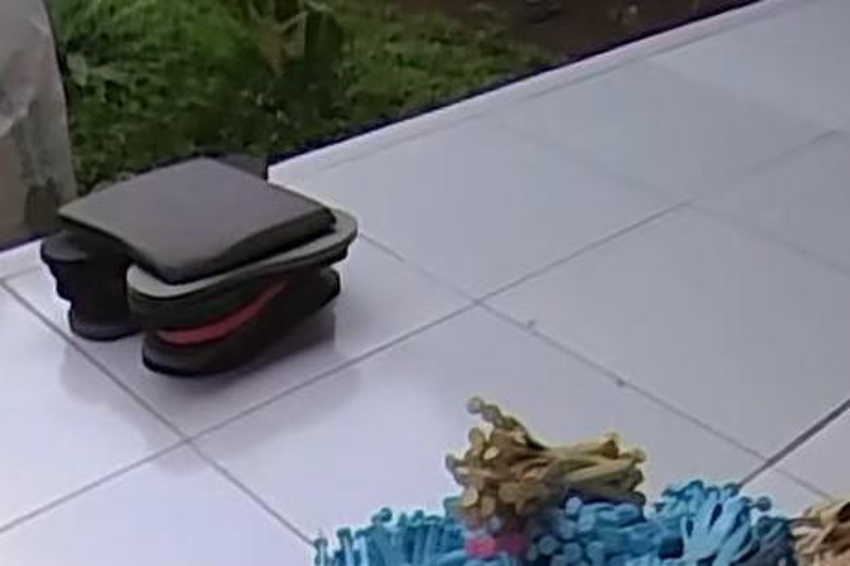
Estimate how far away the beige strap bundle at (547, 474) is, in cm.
85.8
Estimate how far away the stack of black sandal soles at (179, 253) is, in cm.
128.1
